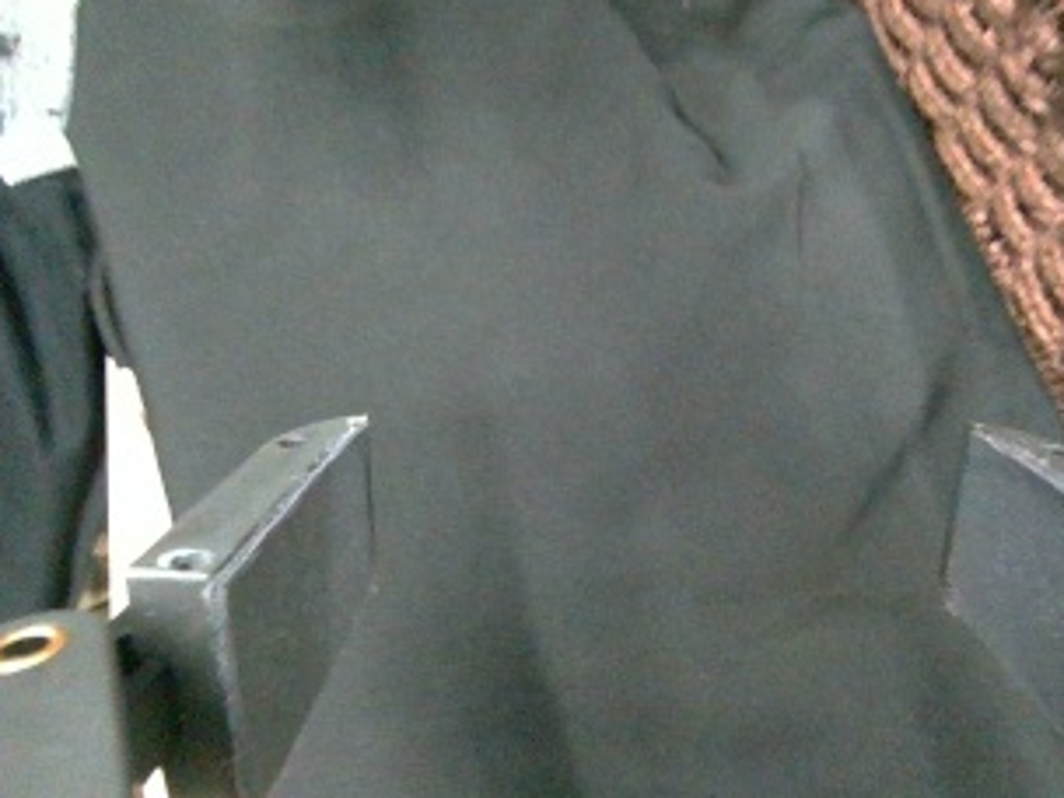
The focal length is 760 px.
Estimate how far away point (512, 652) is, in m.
0.153
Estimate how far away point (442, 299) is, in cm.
17.6
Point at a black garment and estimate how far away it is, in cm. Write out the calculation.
Position in the image: (544, 218)
Endpoints: (148, 400), (1048, 400)
Size in pixels = 1048 - 148 = 900 px
True size: about 21.4 cm
Distance from the camera = focal length * true size / size in pixels = 760 * 21.4 / 900 = 18.1 cm
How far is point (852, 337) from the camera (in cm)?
17.9
